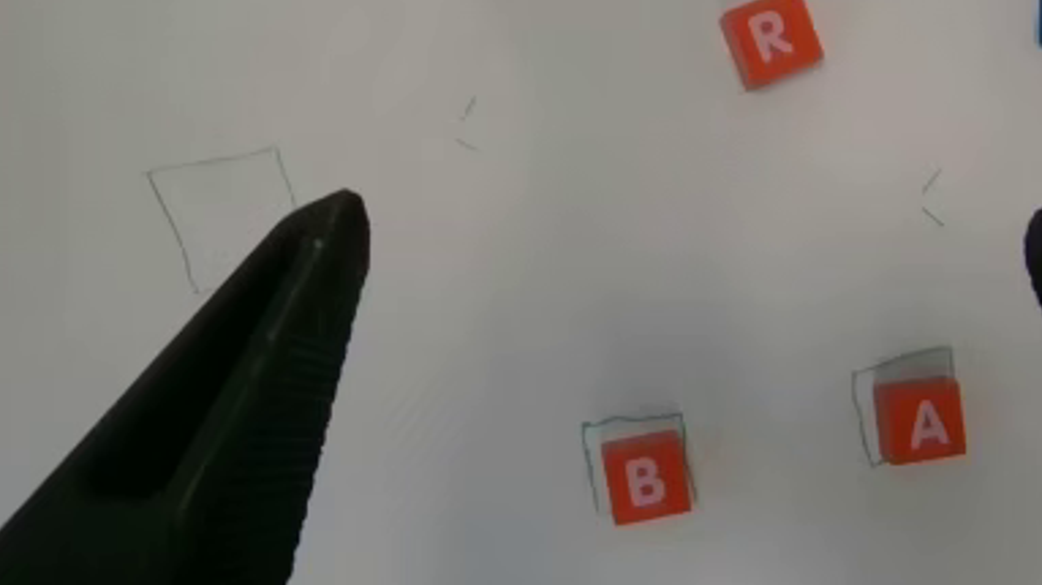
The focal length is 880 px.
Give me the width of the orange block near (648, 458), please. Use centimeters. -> That'd be about 3.1 centimeters.
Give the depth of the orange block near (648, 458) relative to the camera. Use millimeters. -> Its depth is about 331 millimeters.
